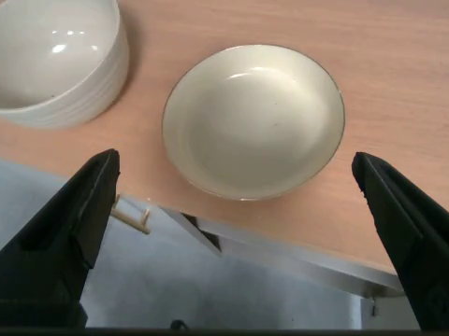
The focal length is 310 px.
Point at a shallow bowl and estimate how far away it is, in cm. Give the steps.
Position in the image: (252, 121)
Edge pixels: (163, 122), (344, 122)
Size in the image = 344 - 163 = 181 px
True size ≈ 15.4 cm
Depth = focal length * true size / size in the image = 310 * 15.4 / 181 = 26.4 cm
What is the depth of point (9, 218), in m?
0.65
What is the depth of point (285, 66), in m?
0.28
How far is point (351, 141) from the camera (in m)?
0.26
